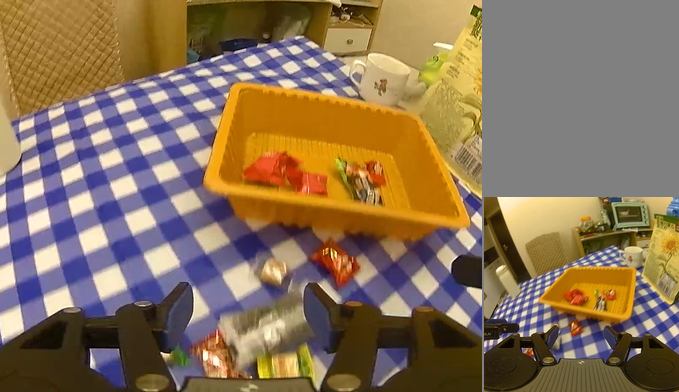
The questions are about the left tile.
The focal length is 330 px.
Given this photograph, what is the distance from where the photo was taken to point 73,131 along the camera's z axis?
0.434 m

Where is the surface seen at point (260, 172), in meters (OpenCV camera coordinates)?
(0.021, -0.026, 0.370)

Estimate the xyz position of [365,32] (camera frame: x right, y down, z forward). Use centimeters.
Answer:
(54.7, -73.3, 124.7)

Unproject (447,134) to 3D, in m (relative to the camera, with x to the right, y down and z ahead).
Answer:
(0.328, -0.101, 0.439)

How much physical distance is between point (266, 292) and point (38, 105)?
1.111 metres

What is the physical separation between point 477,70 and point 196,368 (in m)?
0.542

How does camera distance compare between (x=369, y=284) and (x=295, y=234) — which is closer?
(x=369, y=284)

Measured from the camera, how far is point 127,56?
123.0cm

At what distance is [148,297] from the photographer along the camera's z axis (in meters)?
0.274

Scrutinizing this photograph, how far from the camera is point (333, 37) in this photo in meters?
1.189

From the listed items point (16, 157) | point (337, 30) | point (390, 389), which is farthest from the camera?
point (337, 30)

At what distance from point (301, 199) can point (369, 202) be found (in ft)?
0.387

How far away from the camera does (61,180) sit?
1.198 ft

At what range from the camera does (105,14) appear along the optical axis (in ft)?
3.054

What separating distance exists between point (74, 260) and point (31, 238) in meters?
0.068

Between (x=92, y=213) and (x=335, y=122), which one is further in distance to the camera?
(x=335, y=122)

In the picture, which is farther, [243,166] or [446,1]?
[446,1]

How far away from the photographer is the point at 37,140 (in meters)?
0.417

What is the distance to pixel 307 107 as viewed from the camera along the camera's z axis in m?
0.426

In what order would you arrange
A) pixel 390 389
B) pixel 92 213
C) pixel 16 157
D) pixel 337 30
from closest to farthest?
pixel 390 389
pixel 92 213
pixel 16 157
pixel 337 30

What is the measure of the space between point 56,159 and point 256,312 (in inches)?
12.98

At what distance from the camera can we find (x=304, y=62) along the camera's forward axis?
24.80 inches

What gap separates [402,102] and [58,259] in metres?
0.630
